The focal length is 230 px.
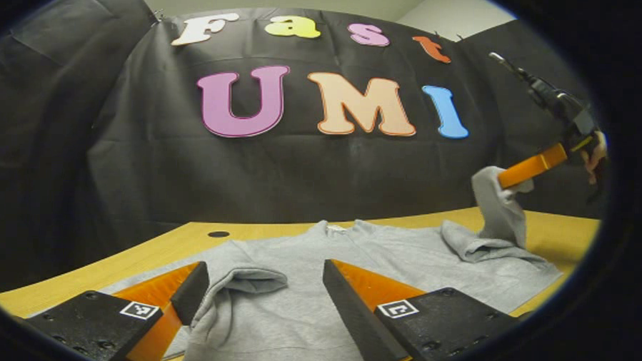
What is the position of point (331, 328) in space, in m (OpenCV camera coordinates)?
(0.017, 0.137, 0.152)

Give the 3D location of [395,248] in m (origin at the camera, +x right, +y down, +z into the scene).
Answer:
(0.135, 0.131, 0.367)

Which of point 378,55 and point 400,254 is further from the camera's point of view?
point 378,55

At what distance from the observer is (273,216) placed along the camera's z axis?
25.59 inches

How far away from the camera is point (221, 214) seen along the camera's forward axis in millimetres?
623

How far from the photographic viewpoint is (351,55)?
0.71 m

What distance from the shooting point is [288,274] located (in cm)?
27.0

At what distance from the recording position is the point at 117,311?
1.80 inches

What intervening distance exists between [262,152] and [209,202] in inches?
9.26

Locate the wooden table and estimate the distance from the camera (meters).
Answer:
[154, 249], 0.344 meters

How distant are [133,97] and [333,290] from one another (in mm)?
862

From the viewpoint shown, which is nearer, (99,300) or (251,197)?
(99,300)

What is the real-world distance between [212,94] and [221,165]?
0.26 meters

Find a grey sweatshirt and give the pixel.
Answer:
(311, 317)

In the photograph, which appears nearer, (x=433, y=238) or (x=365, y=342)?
(x=365, y=342)

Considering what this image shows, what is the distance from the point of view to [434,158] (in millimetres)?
738

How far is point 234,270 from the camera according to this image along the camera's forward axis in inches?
7.36

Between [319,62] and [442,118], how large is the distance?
0.49 metres

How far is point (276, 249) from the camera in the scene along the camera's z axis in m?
0.38
